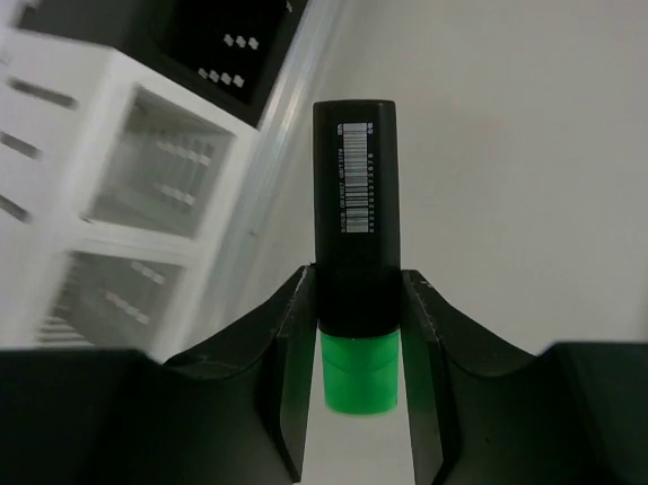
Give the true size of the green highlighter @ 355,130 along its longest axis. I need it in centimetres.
10 cm
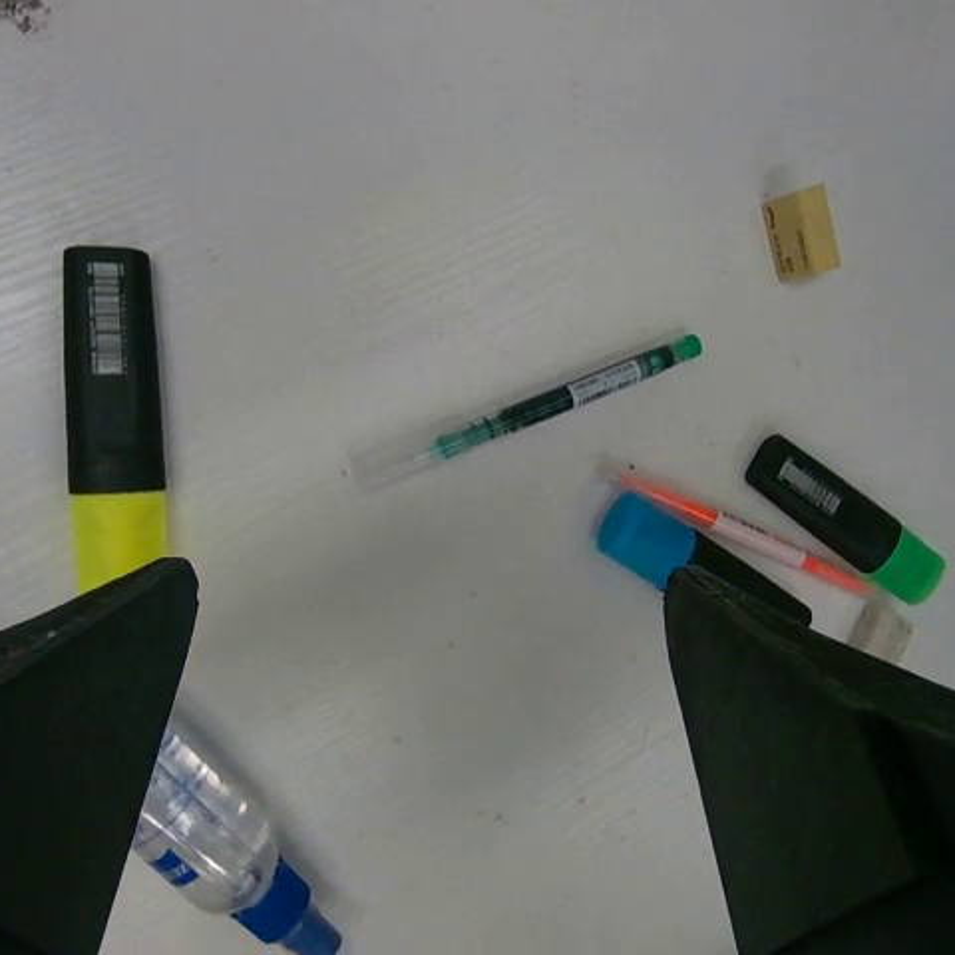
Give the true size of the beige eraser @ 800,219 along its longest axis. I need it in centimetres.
3 cm
